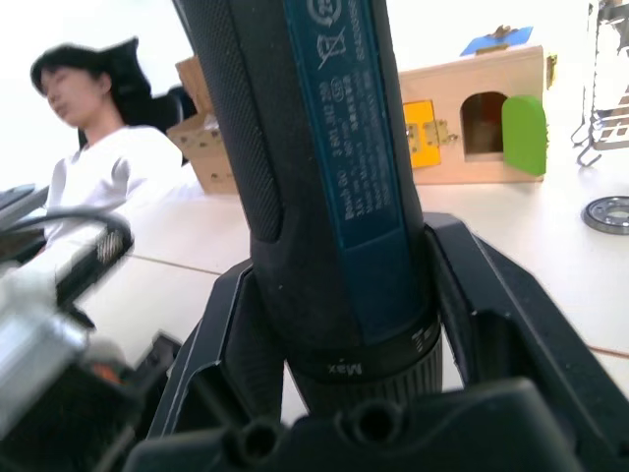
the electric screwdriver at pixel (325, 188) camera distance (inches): 2.5
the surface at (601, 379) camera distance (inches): 2.5
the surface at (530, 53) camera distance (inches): 12.8
